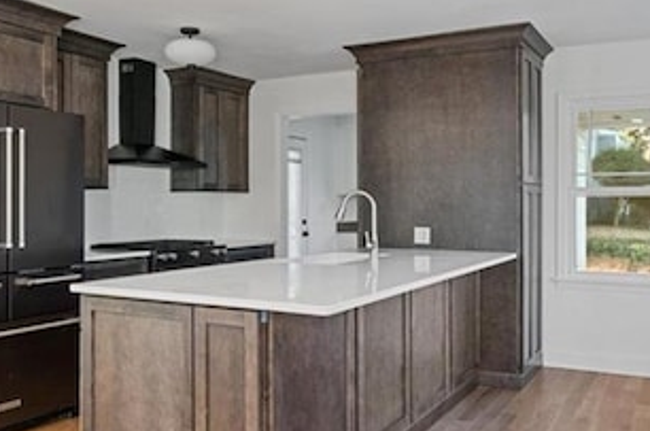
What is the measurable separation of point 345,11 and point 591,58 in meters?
1.92

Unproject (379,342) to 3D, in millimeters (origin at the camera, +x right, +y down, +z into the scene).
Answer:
(259, 592, 3146)

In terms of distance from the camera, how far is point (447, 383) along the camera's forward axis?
3946 millimetres

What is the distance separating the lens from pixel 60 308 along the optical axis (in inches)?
156

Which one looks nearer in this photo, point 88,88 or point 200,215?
point 88,88

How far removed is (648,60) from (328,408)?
11.2ft

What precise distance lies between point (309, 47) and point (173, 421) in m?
3.19

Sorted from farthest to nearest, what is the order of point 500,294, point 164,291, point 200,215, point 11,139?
point 200,215
point 500,294
point 11,139
point 164,291

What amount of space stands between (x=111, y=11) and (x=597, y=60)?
3262mm

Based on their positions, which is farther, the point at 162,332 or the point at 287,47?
the point at 287,47

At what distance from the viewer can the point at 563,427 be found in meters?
3.56

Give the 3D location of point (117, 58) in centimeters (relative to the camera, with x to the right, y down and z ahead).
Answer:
(-158, -122, 544)

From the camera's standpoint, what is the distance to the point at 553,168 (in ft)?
15.9

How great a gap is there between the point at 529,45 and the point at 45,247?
3220 millimetres

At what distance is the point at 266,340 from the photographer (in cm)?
237

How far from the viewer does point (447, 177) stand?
462cm

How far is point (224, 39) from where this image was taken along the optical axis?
15.8 ft

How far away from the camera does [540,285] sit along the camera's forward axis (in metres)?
4.85

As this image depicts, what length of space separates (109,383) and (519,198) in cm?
279

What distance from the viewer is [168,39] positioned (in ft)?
15.8

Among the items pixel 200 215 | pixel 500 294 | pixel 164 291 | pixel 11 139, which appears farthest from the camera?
pixel 200 215

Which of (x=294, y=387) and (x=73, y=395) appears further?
(x=73, y=395)

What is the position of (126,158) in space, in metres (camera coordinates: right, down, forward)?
(-1.44, -0.42, 5.16)
